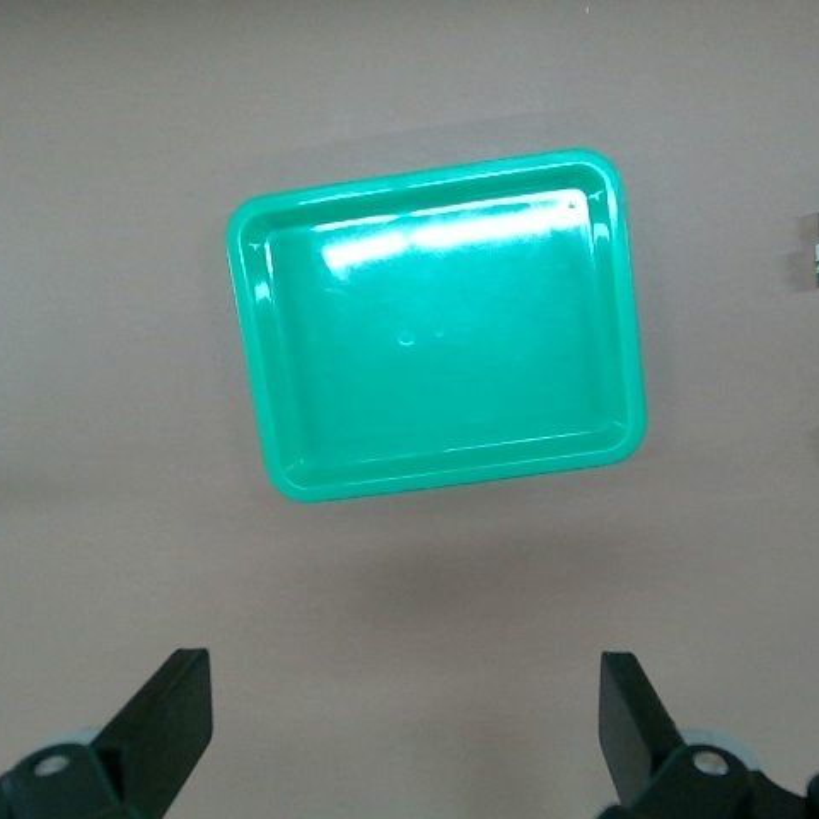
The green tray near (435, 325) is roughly thirty-three centimetres across.
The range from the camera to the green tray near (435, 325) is fifty-eight centimetres.
